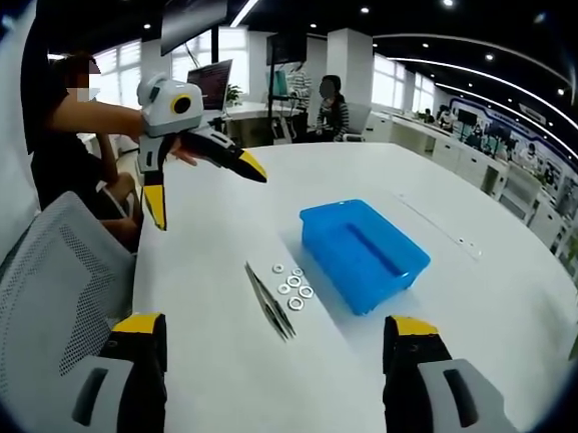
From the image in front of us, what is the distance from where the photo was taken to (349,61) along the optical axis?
10.582 ft

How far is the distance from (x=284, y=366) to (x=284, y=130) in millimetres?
2428

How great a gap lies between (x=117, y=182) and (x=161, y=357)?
3.211ft

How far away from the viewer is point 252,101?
3.861m

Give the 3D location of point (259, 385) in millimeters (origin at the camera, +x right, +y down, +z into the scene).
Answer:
(-25, 160, 152)

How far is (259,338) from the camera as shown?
0.647 feet

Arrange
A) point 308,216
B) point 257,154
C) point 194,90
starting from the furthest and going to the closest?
point 257,154, point 308,216, point 194,90

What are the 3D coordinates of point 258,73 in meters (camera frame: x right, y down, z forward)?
(-0.575, -2.956, 3.612)

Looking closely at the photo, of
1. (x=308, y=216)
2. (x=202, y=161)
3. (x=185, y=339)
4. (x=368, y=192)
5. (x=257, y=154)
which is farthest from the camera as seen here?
(x=257, y=154)

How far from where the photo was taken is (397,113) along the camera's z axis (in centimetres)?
450.6

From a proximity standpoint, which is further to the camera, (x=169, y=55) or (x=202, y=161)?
(x=169, y=55)

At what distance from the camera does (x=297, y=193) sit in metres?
0.472

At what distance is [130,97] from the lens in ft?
9.262

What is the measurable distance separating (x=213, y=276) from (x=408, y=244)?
27.4cm

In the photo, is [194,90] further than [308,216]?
No

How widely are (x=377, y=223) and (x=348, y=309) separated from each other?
0.152 metres

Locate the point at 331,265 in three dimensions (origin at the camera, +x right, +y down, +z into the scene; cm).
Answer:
(5.4, 6.2, 26.3)

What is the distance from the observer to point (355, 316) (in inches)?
8.87

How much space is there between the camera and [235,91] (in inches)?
108.18

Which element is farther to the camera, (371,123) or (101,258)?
(371,123)

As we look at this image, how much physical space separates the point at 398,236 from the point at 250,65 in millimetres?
4545

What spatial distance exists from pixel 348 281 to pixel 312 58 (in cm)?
503.8

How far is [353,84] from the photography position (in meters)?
3.537
